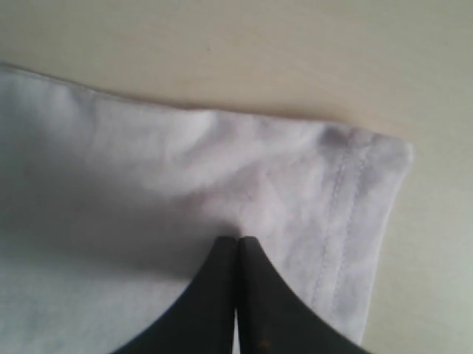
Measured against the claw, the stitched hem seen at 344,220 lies right.
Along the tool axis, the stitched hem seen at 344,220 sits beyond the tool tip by 11 millimeters.
